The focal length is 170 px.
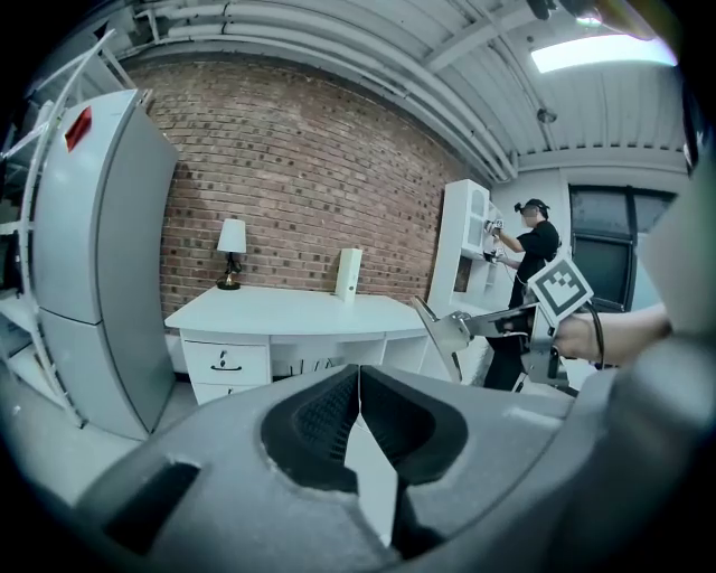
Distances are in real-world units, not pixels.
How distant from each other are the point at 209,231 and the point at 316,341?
3.024 feet

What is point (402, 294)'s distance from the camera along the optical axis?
60.79 inches

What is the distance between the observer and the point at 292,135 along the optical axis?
873 millimetres

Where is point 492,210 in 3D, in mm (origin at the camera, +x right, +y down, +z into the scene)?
(1669, -915, 1689)

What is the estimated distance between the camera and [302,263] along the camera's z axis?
109.2cm

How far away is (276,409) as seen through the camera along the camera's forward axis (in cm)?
5.5

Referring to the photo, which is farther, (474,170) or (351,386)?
(474,170)

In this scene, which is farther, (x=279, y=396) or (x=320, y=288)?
(x=320, y=288)

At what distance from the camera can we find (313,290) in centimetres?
116.2

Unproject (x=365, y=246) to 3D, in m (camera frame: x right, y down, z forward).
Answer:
(0.047, -0.288, 1.279)

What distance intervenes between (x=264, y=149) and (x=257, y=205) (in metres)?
0.383

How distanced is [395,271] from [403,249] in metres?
0.213

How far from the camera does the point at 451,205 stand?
4.790 ft

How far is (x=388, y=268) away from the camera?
55.73 inches

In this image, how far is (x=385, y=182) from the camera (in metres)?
1.251

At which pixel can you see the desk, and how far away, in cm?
(292, 313), 69.1 cm

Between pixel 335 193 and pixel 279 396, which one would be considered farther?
pixel 335 193
